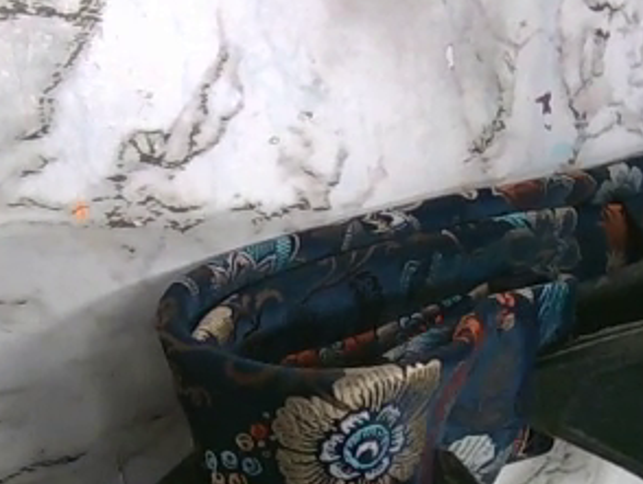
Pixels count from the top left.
Determine the distance from the surface at (217, 209) to the surface at (414, 51). Report lengths in cm.
5.8 cm

Say the depth of the surface at (563, 169). Report lengths in cm.
22.4 cm

distance from the surface at (482, 79) to the surface at (563, 169) in cm?
4.2 cm

the surface at (364, 298) or the surface at (482, 79) nearer to camera
The surface at (364, 298)

